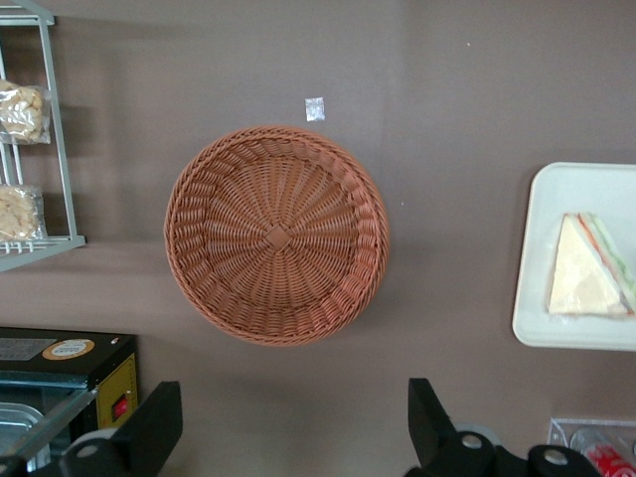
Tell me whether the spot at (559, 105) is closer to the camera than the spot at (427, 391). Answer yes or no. No.
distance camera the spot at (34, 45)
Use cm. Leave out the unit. 52.3
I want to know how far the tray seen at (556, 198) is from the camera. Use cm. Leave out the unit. 53.0
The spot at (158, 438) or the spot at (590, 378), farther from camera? spot at (590, 378)
